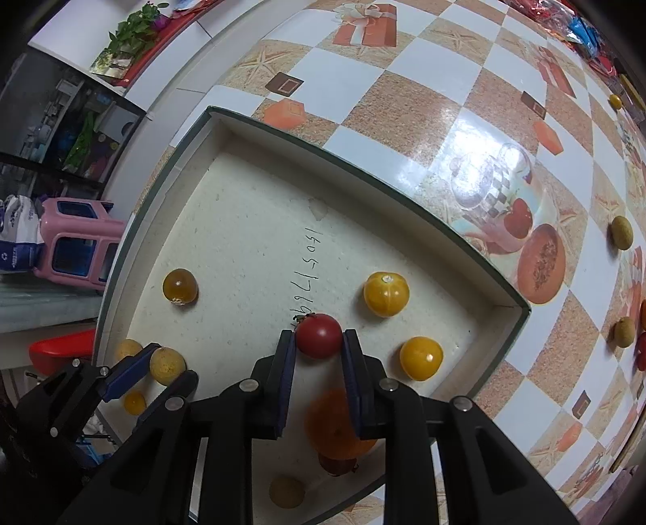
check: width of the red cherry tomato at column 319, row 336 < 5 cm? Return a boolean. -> True
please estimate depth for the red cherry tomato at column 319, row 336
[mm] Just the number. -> 113
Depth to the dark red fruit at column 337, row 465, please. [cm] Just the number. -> 11.1
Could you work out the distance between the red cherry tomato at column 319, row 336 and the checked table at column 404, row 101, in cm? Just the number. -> 15.7
